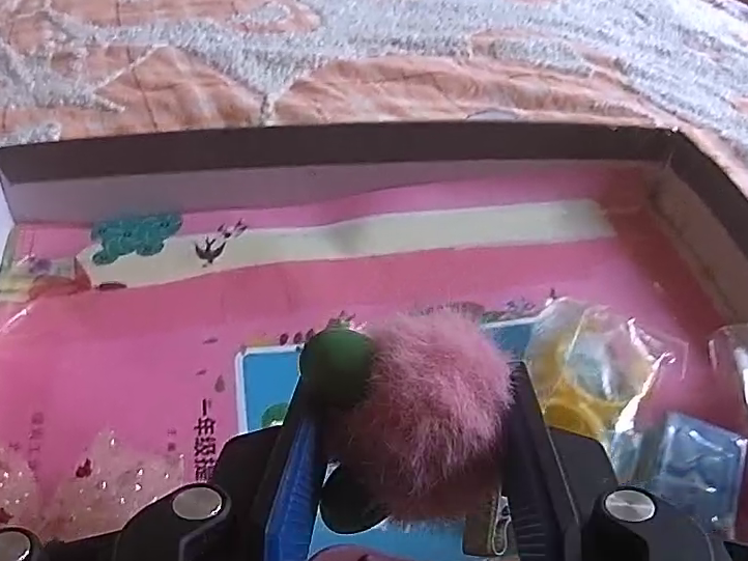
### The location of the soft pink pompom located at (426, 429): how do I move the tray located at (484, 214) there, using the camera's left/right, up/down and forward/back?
2.8 cm to the left, 3.8 cm down and 16.8 cm back

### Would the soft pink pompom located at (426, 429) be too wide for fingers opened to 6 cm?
No

